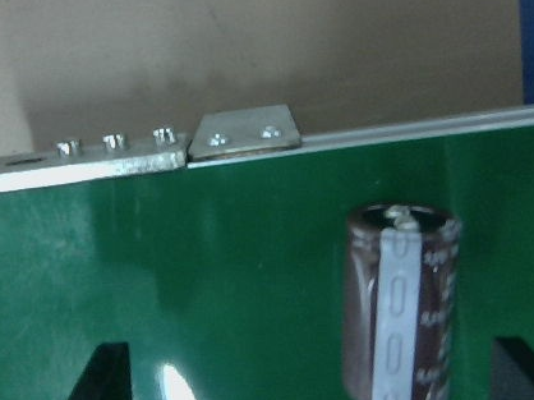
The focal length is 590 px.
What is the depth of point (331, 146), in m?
0.172
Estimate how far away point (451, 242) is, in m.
0.161
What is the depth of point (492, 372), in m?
0.144
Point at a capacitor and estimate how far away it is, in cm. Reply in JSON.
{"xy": [401, 248], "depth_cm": 15.8}
